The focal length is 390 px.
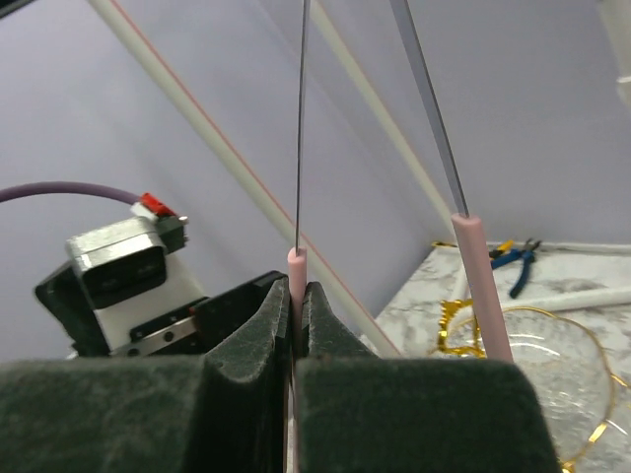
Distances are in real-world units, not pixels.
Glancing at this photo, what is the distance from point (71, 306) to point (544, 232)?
2.595ft

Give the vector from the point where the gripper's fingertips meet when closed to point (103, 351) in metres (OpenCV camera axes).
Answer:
(-0.151, 0.062, 0.130)

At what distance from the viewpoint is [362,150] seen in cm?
96.1

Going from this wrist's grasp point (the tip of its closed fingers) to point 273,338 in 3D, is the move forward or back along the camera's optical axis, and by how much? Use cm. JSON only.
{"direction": "back", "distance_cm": 6.0}

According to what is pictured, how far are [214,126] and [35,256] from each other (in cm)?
44.5

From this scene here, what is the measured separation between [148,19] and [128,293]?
2.393 feet

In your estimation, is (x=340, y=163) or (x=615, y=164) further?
(x=340, y=163)

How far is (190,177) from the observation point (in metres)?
0.772

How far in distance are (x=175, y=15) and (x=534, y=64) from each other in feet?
2.170

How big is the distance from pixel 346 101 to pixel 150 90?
1.377 feet

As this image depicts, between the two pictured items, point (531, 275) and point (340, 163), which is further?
point (340, 163)

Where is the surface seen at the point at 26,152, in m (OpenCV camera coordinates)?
(-0.499, -0.149, 0.651)

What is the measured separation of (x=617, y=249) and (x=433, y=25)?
0.486m

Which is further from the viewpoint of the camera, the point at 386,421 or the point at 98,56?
the point at 98,56

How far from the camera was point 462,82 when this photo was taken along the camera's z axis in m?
0.653

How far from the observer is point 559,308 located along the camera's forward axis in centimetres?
61.3

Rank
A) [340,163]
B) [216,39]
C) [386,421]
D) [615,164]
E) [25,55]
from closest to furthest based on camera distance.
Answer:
[386,421] < [615,164] < [25,55] < [216,39] < [340,163]

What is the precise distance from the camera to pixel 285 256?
0.869 meters

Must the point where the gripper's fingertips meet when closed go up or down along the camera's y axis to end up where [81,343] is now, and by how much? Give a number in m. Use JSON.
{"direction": "down", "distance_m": 0.057}

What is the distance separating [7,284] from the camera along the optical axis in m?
0.635

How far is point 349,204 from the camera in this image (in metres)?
0.948

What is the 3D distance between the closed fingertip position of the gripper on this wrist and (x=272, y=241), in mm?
712

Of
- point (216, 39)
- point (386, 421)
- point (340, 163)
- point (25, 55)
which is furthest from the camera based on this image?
point (340, 163)

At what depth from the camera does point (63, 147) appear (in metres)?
0.675

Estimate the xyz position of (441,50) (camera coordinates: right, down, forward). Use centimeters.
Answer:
(20.5, -31.5, 64.1)

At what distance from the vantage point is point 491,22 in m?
0.553

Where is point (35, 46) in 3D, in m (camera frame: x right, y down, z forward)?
(-0.483, -0.330, 0.653)
